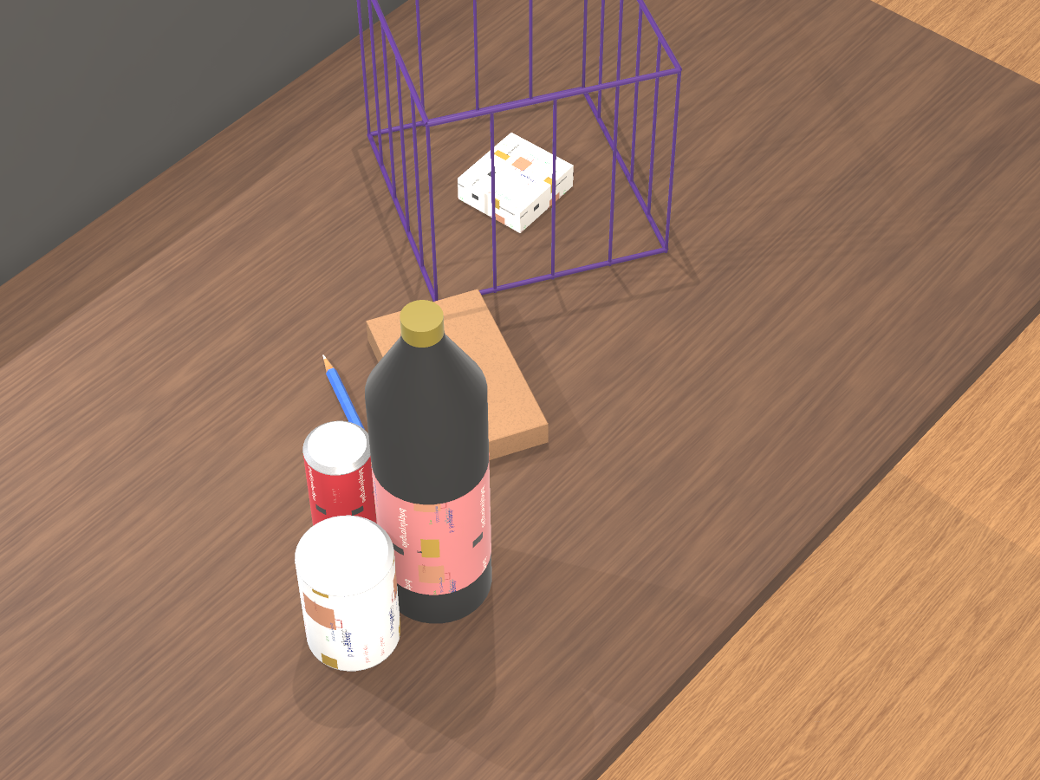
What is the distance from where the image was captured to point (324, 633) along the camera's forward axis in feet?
4.950

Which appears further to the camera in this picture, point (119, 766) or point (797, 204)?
point (797, 204)

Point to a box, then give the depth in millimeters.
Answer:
(515, 182), 1861 millimeters

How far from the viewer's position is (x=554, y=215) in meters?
1.757

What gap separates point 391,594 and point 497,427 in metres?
0.223

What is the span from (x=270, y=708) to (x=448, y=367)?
326 mm

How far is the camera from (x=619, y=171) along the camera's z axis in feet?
6.272

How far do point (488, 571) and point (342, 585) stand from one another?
0.151 metres

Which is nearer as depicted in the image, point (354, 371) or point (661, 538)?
point (661, 538)

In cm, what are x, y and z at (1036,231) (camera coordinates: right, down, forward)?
(48.1, -14.7, 185.7)

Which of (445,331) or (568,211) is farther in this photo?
(568,211)

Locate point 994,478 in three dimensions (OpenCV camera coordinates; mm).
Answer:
(678, 127, 2844)

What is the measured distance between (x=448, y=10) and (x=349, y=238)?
344 mm

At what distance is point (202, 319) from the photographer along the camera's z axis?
5.866ft

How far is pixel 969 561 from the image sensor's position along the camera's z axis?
2751 mm

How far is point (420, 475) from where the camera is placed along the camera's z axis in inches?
56.32

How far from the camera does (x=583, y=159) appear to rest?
1922 mm

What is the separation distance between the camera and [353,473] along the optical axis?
1.511 meters
